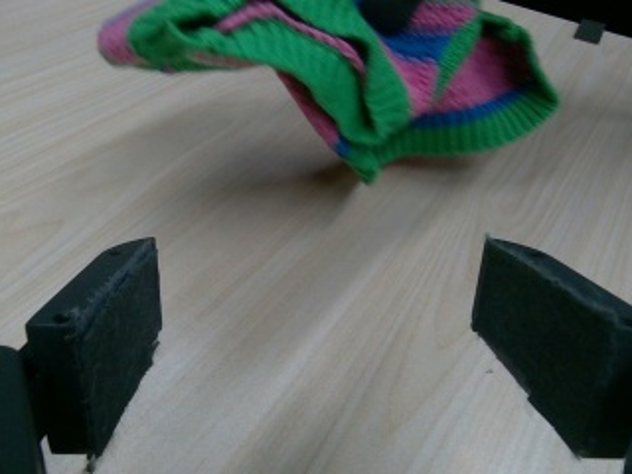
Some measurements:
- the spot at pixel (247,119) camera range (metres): 0.261
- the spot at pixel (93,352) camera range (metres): 0.066
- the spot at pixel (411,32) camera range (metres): 0.186
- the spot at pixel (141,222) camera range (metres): 0.197
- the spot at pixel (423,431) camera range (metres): 0.152
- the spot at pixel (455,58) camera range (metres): 0.193
